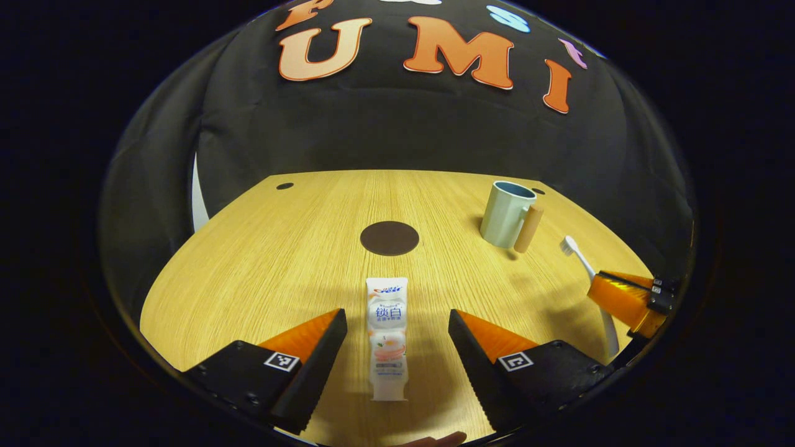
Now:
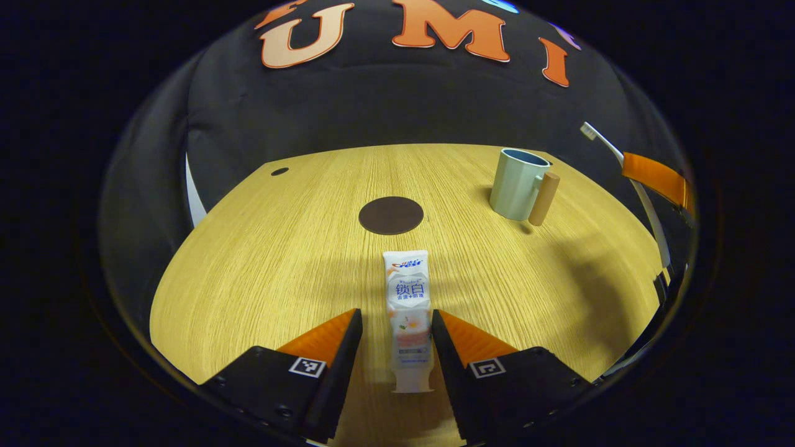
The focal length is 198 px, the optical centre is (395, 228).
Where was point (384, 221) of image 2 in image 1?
[383, 243]
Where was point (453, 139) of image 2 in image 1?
[451, 167]
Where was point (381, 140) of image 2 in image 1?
[383, 164]
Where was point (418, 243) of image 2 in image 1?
[413, 264]
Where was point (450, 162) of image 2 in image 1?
[447, 190]
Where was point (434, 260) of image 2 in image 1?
[426, 280]
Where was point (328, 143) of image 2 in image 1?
[334, 163]
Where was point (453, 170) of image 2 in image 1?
[449, 198]
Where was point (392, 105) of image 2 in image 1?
[398, 131]
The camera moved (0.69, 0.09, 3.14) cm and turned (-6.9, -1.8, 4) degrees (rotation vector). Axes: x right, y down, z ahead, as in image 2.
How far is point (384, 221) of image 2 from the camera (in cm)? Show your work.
Same point in image 1: (383, 243)
Lens distortion: small
Corrected for the turn = (383, 243) rotated by (6.9, 1.8, -4) degrees = (389, 220)
Parallax in x = 389 - 384 = 5 px, too small to triangulate
Depth ≈ 27.8 cm
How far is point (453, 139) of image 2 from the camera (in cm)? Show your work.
Same point in image 1: (451, 167)
Lens distortion: too large to triangulate
Depth ≈ 61.2 cm
